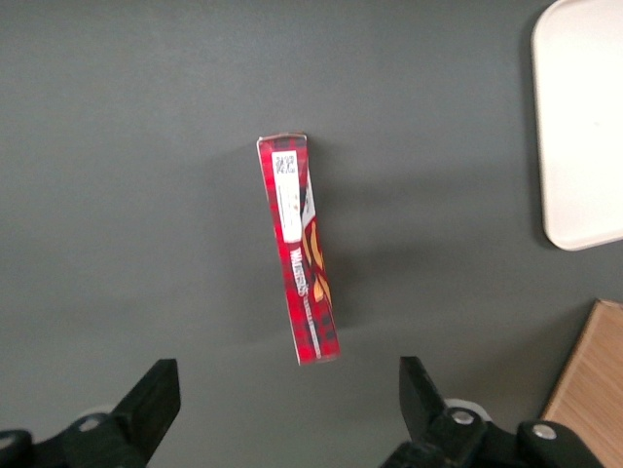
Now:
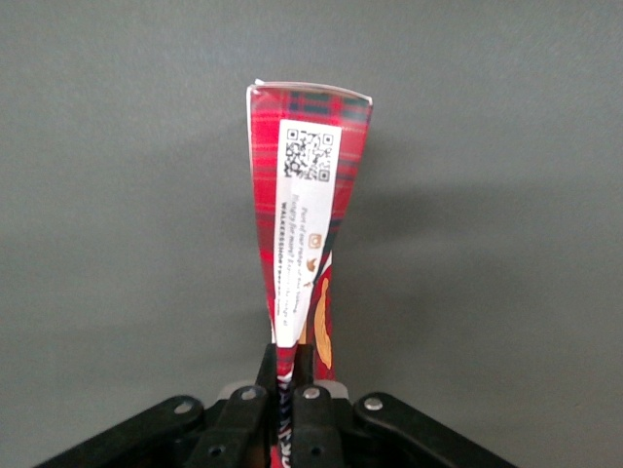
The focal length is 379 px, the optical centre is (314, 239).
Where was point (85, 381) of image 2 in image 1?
[184, 289]
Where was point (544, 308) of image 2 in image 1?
[450, 236]
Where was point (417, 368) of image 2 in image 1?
[377, 274]
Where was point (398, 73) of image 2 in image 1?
[356, 105]
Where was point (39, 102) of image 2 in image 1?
[161, 130]
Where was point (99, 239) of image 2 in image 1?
[193, 205]
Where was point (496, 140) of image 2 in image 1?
[414, 139]
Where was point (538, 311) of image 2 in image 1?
[447, 237]
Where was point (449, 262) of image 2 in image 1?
[392, 210]
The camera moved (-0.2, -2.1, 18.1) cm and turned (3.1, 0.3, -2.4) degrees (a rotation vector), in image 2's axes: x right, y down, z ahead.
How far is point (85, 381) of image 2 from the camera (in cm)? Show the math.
Match in image 1: (184, 289)
Lens distortion: small
Without the rotation = (184, 289) rotated by (-3.1, -0.3, 2.4) degrees = (178, 305)
Disparity in x = 178 − 85 = 93 px
Pixels from centre = 178 − 314 = -136 px
Depth = (focal length × move right − pixels from centre × move ahead) / disparity = (379 × (-0.2) − (-136) × 18.1) / 93 = (-75.8 − (-2461.6)) / 93 = 2385.8 / 93 = 25.7 cm
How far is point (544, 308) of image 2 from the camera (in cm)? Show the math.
Match in image 1: (450, 236)
Lens distortion: small
Without the rotation = (450, 236) rotated by (-3.1, -0.3, 2.4) degrees = (448, 262)
Disparity in x = 448 − 544 = -96 px
Pixels from centre = 448 − 314 = 134 px
Depth = (focal length × move right − pixels from centre × move ahead) / disparity = (379 × (-0.2) − 134 × 18.1) / (-96) = (-75.8 − 2425.4) / (-96) = -2501.2 / (-96) = 26.1 cm
